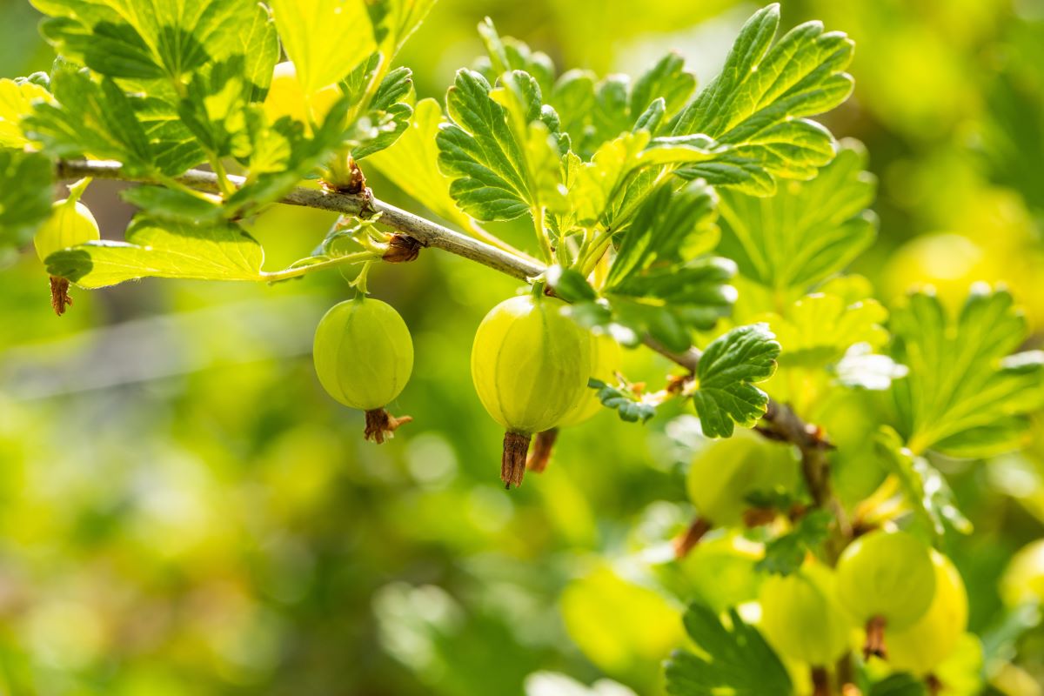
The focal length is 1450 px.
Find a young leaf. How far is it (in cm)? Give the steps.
Pixel: (162, 254)
Endpoints: (47, 262), (260, 247)
Span in the image = √((260 - 47)² + (262 - 247)²) = 214 px
Actual span ≈ 2.8 cm
Depth = focal length × actual span / span in the image = 1450 × 2.8 / 214 = 19.0 cm
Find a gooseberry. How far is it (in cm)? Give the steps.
Pixel: (529, 371)
Endpoints: (511, 485), (538, 297)
Span in the image = √((538 - 511)² + (485 - 297)²) = 190 px
Actual span ≈ 2.5 cm
Depth = focal length × actual span / span in the image = 1450 × 2.5 / 190 = 19.1 cm
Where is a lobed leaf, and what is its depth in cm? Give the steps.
Pixel: (802, 224)
Endpoints: (731, 257), (875, 187)
Span in the image = √((875 - 731)² + (257 - 187)²) = 160 px
Actual span ≈ 2.8 cm
Depth = focal length × actual span / span in the image = 1450 × 2.8 / 160 = 25.4 cm
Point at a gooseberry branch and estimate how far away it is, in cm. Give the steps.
Pixel: (495, 260)
Endpoints: (63, 160), (826, 441)
Span in the image = √((826 - 63)² + (441 - 160)²) = 813 px
Actual span ≈ 11.2 cm
Depth = focal length × actual span / span in the image = 1450 × 11.2 / 813 = 20.0 cm
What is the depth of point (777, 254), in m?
0.248
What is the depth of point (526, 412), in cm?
19.1
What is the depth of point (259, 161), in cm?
18.5
